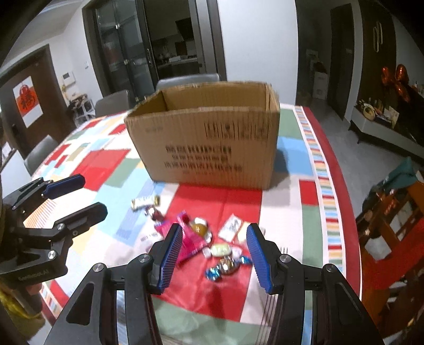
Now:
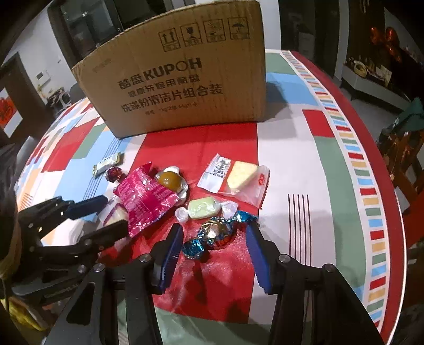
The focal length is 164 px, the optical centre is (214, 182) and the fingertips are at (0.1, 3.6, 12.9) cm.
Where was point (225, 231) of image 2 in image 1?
[233, 266]
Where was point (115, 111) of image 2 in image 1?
[157, 163]
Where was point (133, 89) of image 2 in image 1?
[176, 154]
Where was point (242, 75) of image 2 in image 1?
[258, 162]
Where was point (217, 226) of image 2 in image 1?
[229, 262]
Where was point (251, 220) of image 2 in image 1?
[250, 262]
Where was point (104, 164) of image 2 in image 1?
[144, 203]
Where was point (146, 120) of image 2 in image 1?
[181, 176]
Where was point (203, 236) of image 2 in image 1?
[219, 267]
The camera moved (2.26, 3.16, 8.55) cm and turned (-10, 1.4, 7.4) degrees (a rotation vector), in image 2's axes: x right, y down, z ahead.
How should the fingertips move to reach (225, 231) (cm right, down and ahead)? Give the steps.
Match in image 1: (233, 266)
Lens distortion: too large to triangulate
Estimated depth ~ 11.9 cm
Right of the camera = (x - centre x) * depth / focal length = (225 - 214) * 11.9 / 164 = 0.8 cm
Down from the camera = (y - centre y) * depth / focal length = (231 - 182) * 11.9 / 164 = 3.6 cm
From the fingertips = (right, down, depth) - fingertips = (0.8, 3.6, 11.9) - (0.1, 3.6, 12.9) = (0.7, 0.0, -1.0) cm
Would closing now pinch that exact spot? yes
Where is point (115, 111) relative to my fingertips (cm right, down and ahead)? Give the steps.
Match in image 1: (157, 163)
Lens distortion: too large to triangulate
Estimated depth ~ 18.0 cm
Right of the camera ~ -13.7 cm
Down from the camera ~ -9.9 cm
From the fingertips = (right, down, depth) - fingertips = (-13.7, -9.9, 18.0) - (0.1, 3.6, 12.9) = (-13.8, -13.5, 5.1) cm
Would closing now pinch that exact spot? no
